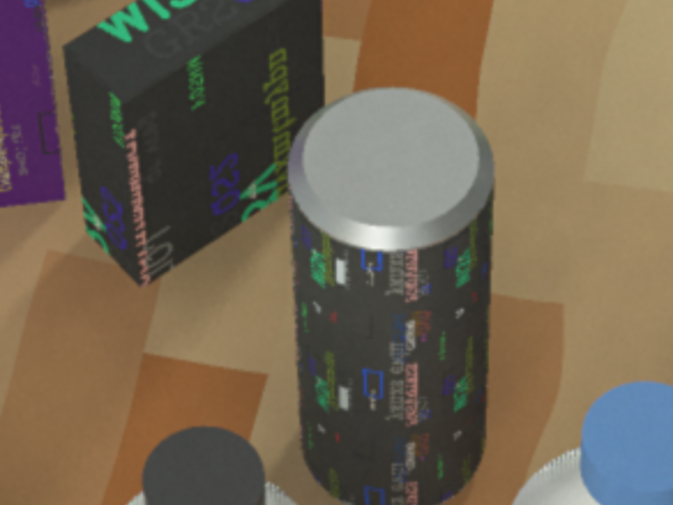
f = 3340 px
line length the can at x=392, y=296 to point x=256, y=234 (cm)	15.6
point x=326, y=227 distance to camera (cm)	84.5
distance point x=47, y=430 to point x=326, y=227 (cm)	15.7
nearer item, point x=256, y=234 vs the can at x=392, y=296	can at x=392, y=296
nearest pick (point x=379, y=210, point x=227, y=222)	point x=379, y=210
